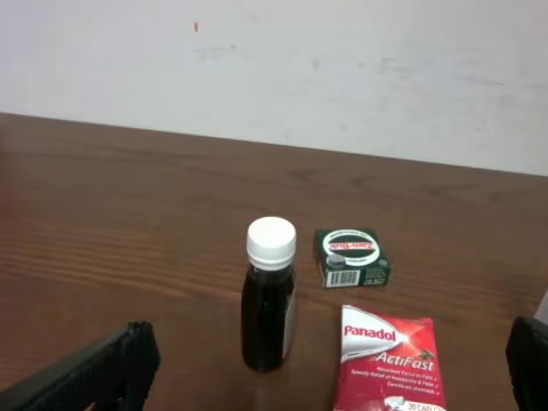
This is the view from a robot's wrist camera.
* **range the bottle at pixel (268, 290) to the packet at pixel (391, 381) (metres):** 0.097
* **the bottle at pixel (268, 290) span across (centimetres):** 3.3
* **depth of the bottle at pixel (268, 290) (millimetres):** 229
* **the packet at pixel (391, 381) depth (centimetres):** 23.3
